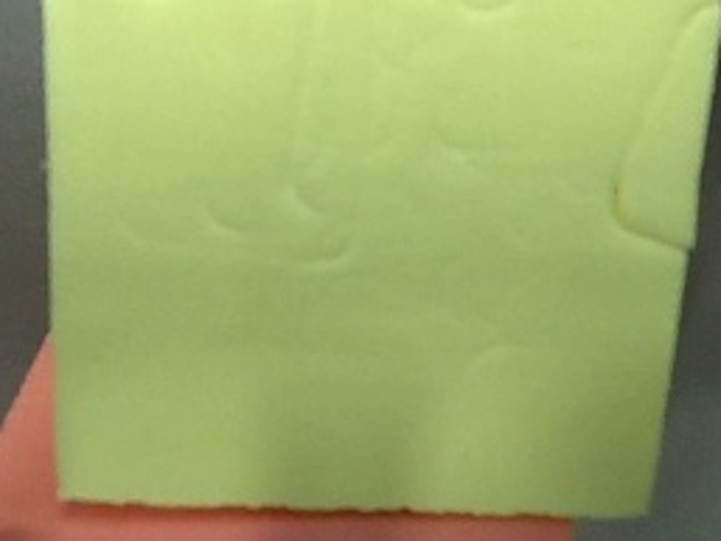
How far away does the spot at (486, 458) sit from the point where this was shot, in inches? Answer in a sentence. The camera sees the spot at (486, 458) at a depth of 4.2 in.
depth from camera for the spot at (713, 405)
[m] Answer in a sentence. Relative to the camera, the spot at (713, 405) sits at a depth of 0.176 m.
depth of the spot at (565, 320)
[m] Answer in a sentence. The depth of the spot at (565, 320) is 0.103 m.
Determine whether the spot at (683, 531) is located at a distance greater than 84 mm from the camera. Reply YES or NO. YES
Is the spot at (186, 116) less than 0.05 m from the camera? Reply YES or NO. NO
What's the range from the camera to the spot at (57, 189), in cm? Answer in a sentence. The spot at (57, 189) has a depth from the camera of 9.4 cm.
